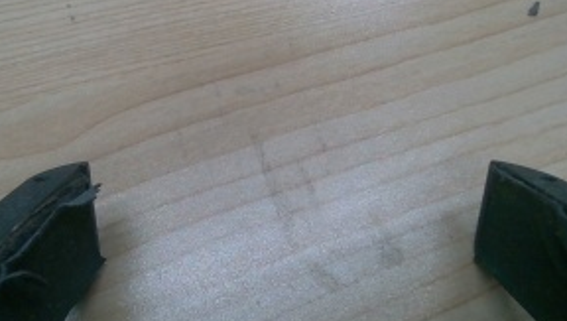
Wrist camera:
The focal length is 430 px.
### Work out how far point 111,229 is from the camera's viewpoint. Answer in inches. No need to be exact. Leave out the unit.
4

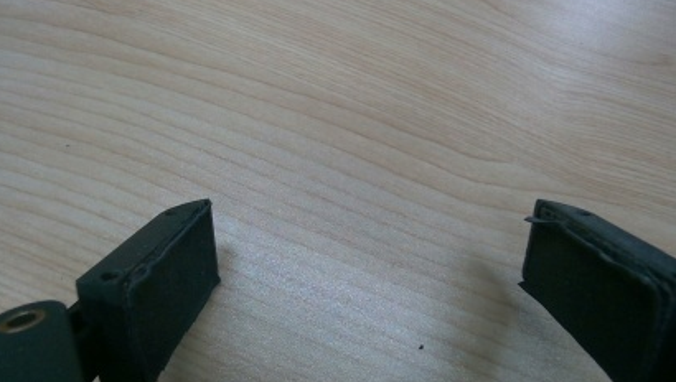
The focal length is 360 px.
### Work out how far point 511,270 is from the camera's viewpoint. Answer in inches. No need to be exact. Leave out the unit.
4

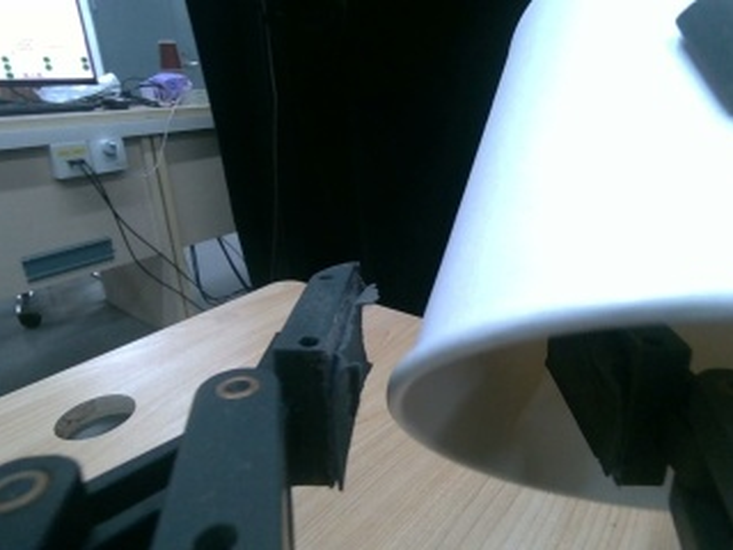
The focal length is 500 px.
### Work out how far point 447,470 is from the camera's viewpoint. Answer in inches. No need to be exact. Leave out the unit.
11

